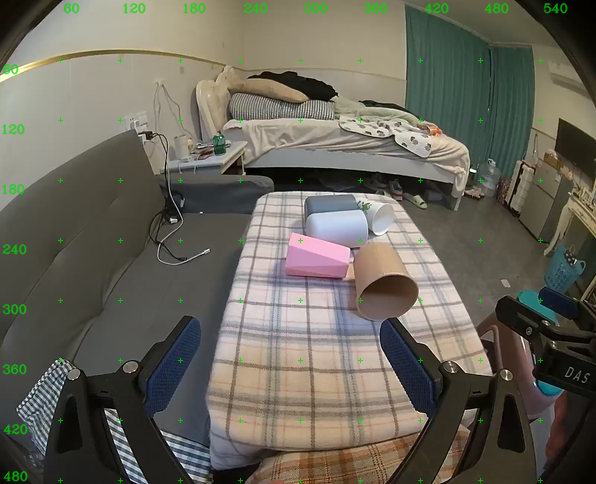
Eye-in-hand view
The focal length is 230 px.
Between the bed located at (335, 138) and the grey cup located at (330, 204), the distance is 124.3 cm.
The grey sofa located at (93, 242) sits 53.2 cm from the camera.
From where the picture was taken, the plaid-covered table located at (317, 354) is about 26.9 cm away.
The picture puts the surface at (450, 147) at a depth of 131.0 cm.
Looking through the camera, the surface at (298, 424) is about 19.8 cm away.
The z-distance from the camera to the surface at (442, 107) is 219.9 cm.
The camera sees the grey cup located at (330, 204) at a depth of 44.3 cm.
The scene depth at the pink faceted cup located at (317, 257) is 34.1 cm.
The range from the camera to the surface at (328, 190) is 182.4 cm.
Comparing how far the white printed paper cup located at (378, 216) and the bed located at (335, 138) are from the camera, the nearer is the white printed paper cup.
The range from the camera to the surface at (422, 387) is 6.1 cm.
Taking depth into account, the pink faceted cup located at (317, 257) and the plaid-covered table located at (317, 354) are 14.2 cm apart.
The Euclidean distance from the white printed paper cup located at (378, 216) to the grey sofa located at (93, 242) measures 81.6 cm.
